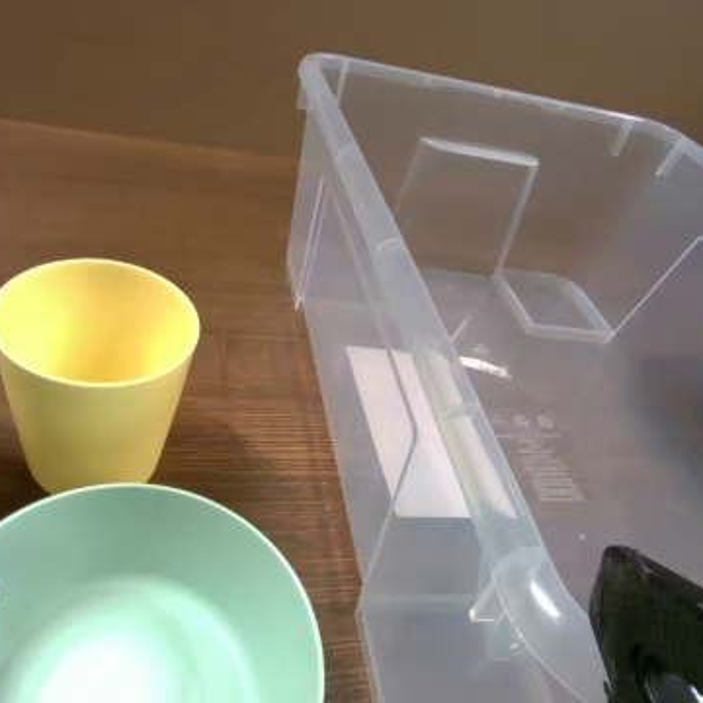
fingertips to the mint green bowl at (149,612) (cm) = 16.9
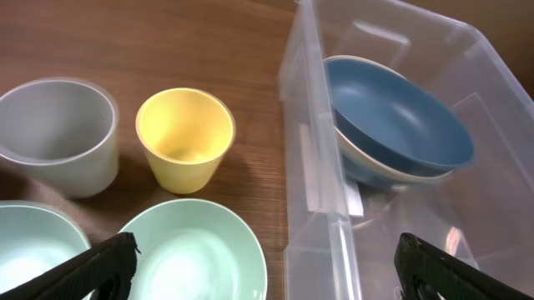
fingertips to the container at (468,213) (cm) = 37.5
